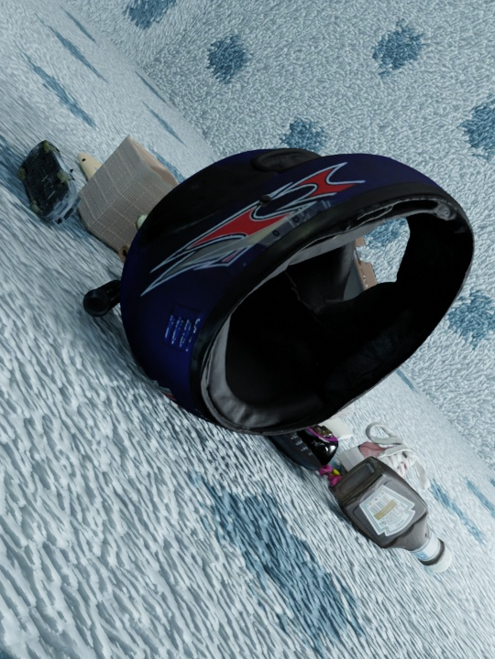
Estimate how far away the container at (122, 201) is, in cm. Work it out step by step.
Opposite edges: (148, 150), (85, 228)
Real span ≈ 12.5 cm
Span in the image = √((148 - 85)² + (228 - 150)²) = 100 px
Focal length ≈ 840 px
Distance = focal length × real span / span in the image = 840 × 12.5 / 100 = 105.0 cm
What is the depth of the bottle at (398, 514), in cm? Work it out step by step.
Opposite edges: (348, 469), (446, 567)
Real span ≈ 16.7 cm
Span in the image = √((446 - 348)² + (567 - 469)²) = 139 px
Distance = focal length × real span / span in the image = 840 × 16.7 / 139 = 100.9 cm
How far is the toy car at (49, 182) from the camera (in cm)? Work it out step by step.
Opposite edges: (27, 155), (71, 215)
Real span ≈ 8.3 cm
Span in the image = √((71 - 27)² + (215 - 155)²) = 74 px
Distance = focal length × real span / span in the image = 840 × 8.3 / 74 = 94.2 cm
